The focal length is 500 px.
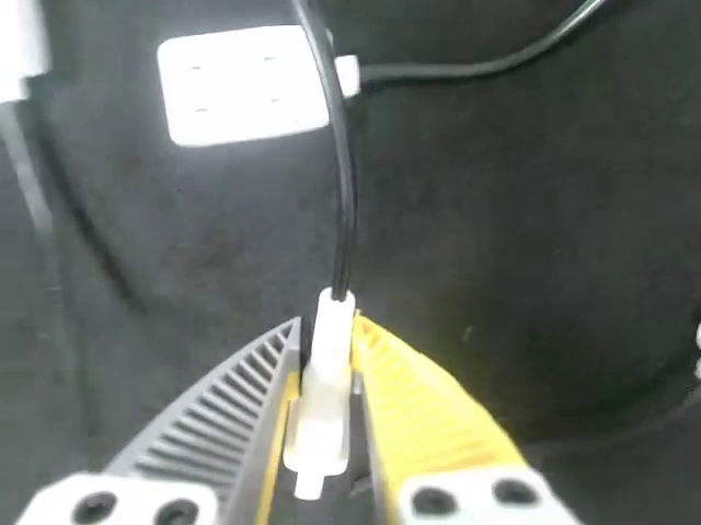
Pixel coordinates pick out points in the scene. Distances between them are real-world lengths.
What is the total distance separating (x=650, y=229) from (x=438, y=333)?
3.15 inches

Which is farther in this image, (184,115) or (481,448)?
(184,115)

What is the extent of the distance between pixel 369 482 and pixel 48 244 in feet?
0.483

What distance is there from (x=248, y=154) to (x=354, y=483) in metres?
0.130

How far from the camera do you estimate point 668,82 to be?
161mm

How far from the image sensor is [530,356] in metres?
0.181

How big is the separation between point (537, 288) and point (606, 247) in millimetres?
27

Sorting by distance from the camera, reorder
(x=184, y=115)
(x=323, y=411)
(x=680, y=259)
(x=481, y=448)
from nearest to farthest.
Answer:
(x=481, y=448), (x=323, y=411), (x=184, y=115), (x=680, y=259)

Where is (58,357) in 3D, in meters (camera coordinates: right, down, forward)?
(-0.104, 0.037, 0.185)

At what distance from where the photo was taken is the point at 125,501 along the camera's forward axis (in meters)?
0.070

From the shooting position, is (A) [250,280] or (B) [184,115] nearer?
(B) [184,115]

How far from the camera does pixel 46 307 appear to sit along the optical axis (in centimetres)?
18.2

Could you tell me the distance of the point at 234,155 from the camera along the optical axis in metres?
0.169

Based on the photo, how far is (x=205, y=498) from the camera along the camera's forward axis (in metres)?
0.071

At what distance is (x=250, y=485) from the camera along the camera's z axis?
0.082m

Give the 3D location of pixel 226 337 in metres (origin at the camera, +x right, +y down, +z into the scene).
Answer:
(-0.041, 0.030, 0.182)

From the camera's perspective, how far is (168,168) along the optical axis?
17.0 cm
